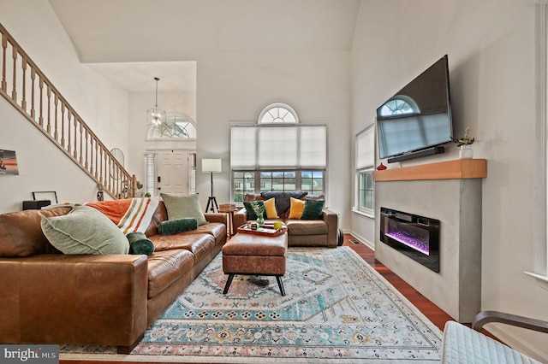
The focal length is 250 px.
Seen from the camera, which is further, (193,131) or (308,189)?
(193,131)

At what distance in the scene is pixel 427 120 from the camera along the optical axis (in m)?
2.30

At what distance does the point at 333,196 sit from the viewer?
17.2ft

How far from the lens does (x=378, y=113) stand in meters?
3.40

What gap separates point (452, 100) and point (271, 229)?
2.18 metres

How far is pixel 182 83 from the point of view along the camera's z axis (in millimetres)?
6531

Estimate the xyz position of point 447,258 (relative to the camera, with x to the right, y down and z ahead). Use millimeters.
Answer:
(1392, 615, 1990)

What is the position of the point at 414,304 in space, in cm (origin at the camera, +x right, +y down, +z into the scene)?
(123, 107, 216)

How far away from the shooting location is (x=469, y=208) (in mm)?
1861

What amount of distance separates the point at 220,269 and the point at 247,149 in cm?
291

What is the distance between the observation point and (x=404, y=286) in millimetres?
2521

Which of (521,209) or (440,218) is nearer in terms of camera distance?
(521,209)

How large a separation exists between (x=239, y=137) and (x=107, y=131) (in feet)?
12.5

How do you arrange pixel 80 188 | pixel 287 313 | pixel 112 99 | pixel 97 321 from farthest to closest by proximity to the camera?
pixel 112 99, pixel 80 188, pixel 287 313, pixel 97 321

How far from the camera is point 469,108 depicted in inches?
79.0

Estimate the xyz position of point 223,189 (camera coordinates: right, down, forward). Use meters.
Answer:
(-1.08, 0.16, 5.32)

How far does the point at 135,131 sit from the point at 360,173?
20.5 feet

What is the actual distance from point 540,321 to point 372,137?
341 cm

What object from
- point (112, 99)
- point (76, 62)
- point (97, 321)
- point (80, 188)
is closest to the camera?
point (97, 321)

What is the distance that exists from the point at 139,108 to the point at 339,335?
764cm

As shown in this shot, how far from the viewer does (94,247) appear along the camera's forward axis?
1654 millimetres

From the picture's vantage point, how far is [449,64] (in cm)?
227
